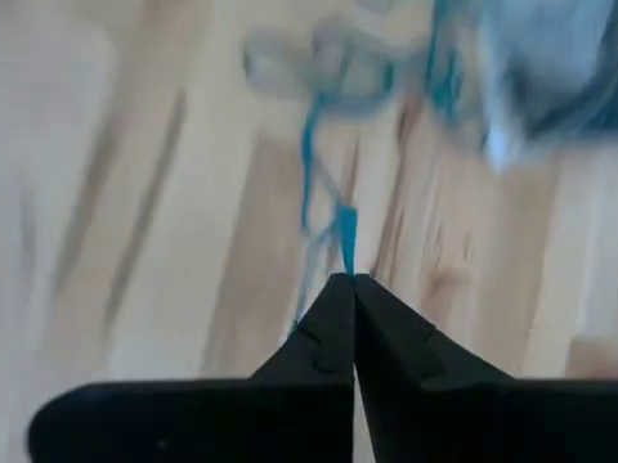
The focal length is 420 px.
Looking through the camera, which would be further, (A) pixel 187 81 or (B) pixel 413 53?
(B) pixel 413 53

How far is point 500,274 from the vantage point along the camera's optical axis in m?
0.297

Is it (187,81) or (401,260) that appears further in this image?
(401,260)

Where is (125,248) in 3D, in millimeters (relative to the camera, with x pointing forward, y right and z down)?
(238, -103, 10)

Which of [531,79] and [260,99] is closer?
[260,99]

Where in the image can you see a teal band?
[344,238]

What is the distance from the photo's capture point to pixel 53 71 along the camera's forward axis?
0.761ft

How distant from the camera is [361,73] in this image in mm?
277

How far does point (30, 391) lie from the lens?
0.224m

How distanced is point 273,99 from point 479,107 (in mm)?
150

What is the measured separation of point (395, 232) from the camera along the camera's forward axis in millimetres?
279

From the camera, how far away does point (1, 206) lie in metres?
0.223

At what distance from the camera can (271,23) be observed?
0.263 m

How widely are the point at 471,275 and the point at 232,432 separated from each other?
0.282 meters

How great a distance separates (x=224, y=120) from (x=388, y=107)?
0.109 m

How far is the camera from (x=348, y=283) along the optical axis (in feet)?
0.325

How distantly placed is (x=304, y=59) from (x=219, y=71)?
0.055 m

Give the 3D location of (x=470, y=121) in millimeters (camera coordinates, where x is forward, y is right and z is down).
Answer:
(296, 116, -79)
